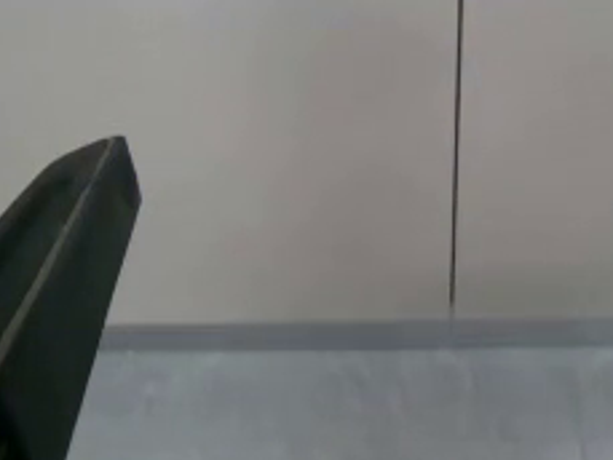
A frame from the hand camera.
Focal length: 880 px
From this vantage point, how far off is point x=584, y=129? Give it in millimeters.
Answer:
603
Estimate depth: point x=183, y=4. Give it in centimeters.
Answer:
54.6
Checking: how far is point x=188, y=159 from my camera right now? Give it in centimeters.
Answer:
64.4
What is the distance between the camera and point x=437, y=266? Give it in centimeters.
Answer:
71.8
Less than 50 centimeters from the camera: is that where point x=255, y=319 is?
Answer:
no
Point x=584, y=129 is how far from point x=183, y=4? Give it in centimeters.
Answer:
28.9
